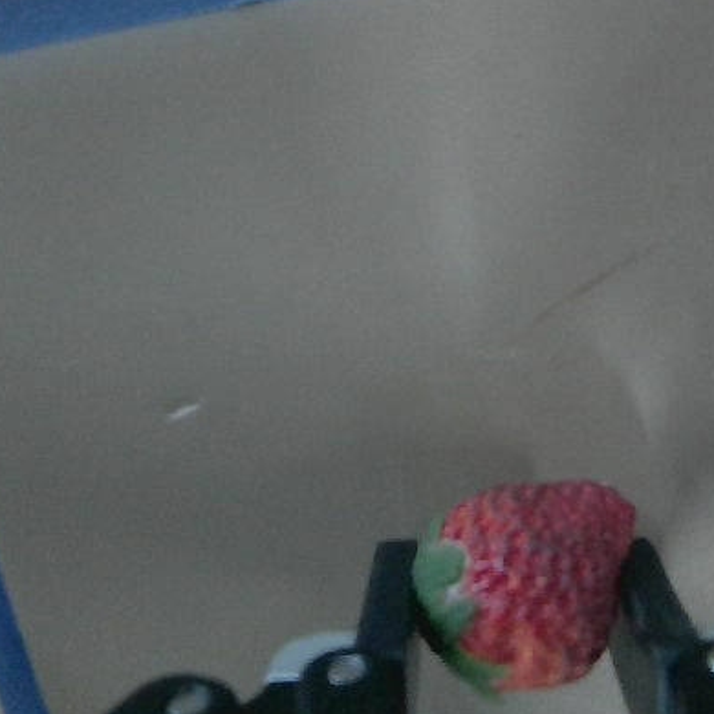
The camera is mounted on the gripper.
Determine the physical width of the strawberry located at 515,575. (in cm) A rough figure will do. My estimate is 3 cm.
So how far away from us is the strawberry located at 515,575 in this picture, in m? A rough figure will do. I'd estimate 0.13 m.
